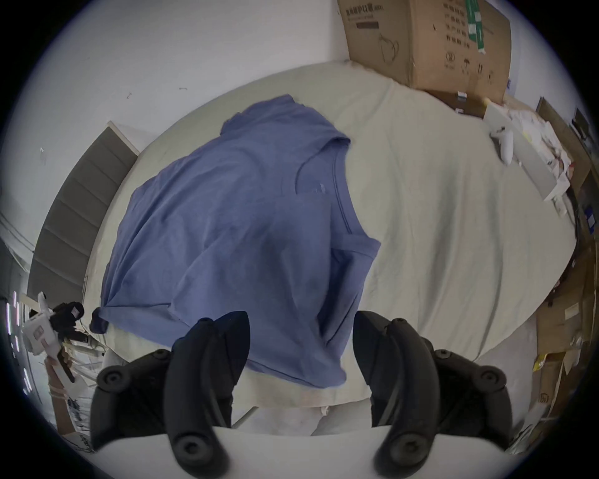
Q1. Pixel column 248, row 259: how much farther than pixel column 377, row 281?
A) 110 millimeters
B) 27 millimeters
C) 54 millimeters
A1. C

Q2. How far from the camera would you say pixel column 298, row 139 is?
A) 424 millimeters
B) 270 millimeters
A2. B

Q3. Is pixel column 160, row 256 more remote from the camera than pixel column 357, row 219?
A) Yes
B) No
A3. A

Q4. Let me know the depth of pixel column 332, row 341.
A) 93 millimeters
B) 150 millimeters
A4. B

Q5. Estimate the distance from the camera to pixel column 294, row 383.
A) 287 millimeters
B) 199 millimeters
C) 96 millimeters
D) 139 millimeters
A5. D

Q6. need distance pixel column 332, row 341 to pixel column 294, row 383
A) 60 millimeters
B) 30 millimeters
C) 42 millimeters
A6. A

